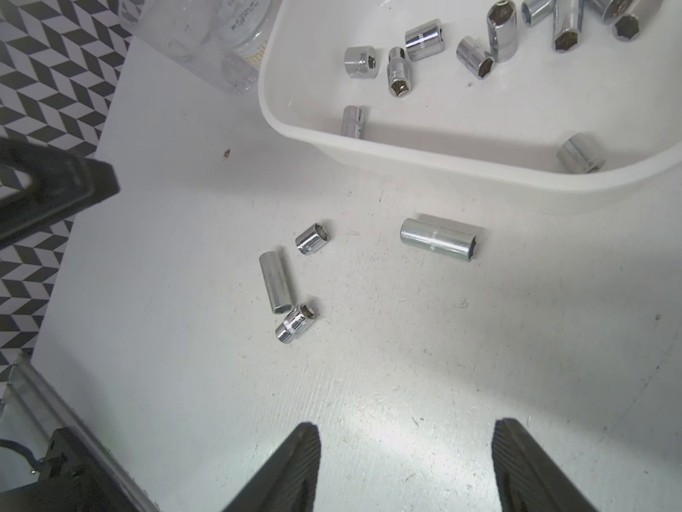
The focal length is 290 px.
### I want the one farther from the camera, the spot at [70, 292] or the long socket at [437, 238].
The spot at [70, 292] sits farther back.

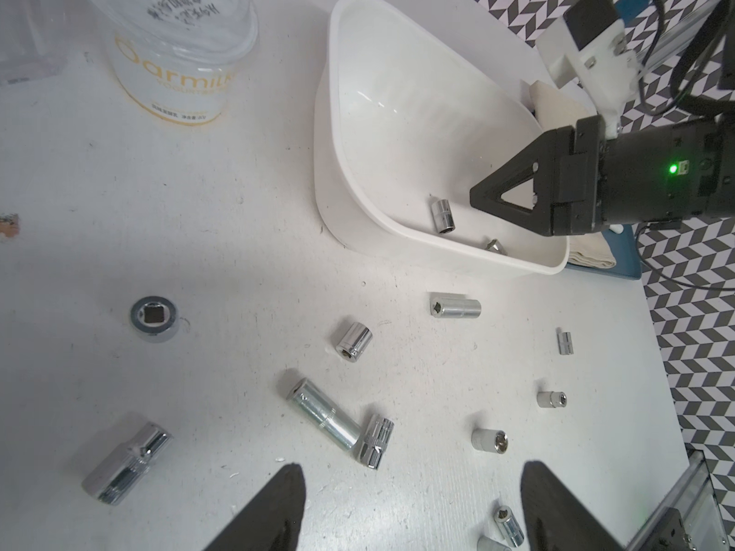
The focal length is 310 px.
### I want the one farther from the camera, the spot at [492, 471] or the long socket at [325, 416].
The spot at [492, 471] sits farther back.

